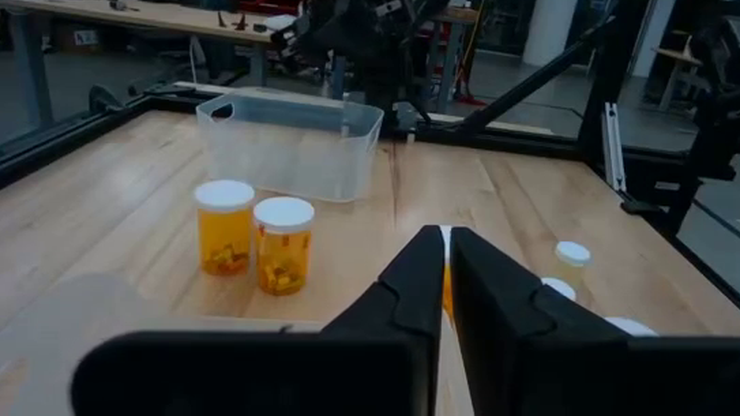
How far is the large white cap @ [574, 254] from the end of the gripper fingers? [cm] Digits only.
28.2
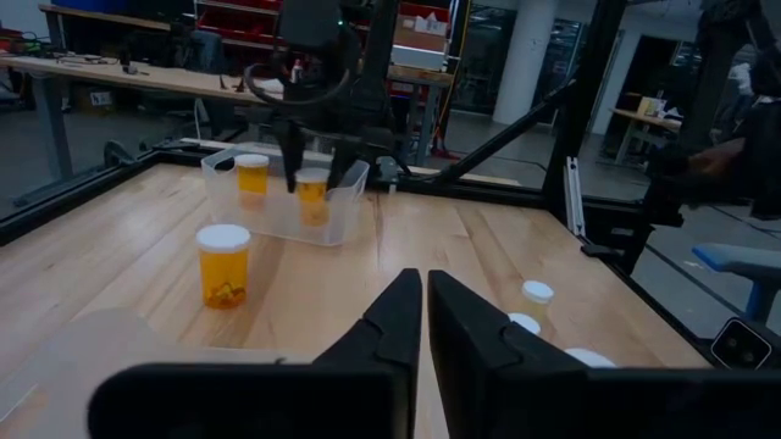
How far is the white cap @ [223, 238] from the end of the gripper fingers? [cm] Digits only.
29.1
